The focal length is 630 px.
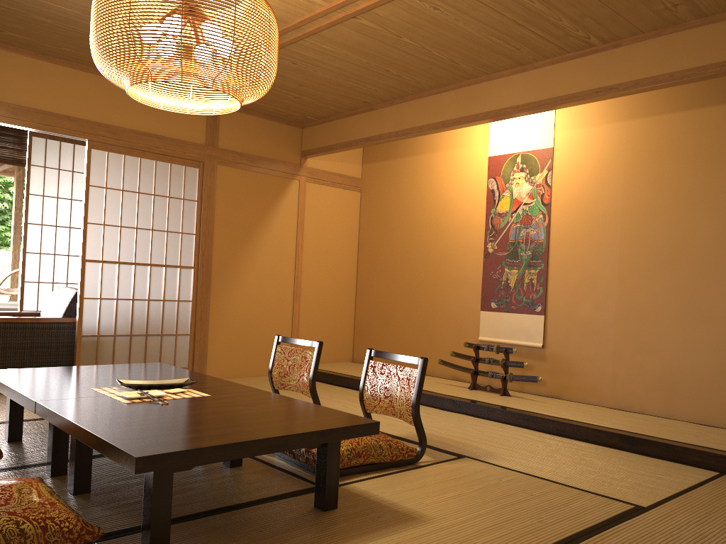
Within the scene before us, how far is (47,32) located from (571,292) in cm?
422

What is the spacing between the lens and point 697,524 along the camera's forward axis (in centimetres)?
253

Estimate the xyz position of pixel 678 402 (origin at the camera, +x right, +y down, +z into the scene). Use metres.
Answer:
(2.17, 0.81, 4.33)

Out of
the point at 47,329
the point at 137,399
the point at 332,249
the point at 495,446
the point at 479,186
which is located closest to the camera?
the point at 137,399

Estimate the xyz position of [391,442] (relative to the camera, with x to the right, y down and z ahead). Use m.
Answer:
(0.14, 0.78, 3.12)

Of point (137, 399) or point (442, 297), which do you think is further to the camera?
point (442, 297)

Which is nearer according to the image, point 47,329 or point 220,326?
point 47,329

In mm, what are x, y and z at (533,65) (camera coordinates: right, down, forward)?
(1175, -1510, 4330)

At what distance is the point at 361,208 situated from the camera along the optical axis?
681 cm

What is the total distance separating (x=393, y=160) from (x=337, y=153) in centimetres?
60

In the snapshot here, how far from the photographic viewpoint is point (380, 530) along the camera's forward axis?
7.56 ft

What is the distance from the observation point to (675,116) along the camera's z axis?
4426 mm

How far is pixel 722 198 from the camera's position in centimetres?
418

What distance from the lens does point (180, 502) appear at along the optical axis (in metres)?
2.49

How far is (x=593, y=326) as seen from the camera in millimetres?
4805

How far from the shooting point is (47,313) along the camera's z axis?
5.52 m

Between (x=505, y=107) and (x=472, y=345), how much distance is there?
1.94 meters

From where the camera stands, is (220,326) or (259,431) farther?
(220,326)

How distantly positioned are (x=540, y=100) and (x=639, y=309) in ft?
5.46

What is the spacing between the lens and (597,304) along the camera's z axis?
4789 mm

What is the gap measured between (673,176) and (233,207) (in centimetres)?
363

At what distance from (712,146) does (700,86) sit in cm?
43

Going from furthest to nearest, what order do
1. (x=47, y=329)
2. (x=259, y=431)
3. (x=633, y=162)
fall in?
(x=47, y=329) → (x=633, y=162) → (x=259, y=431)
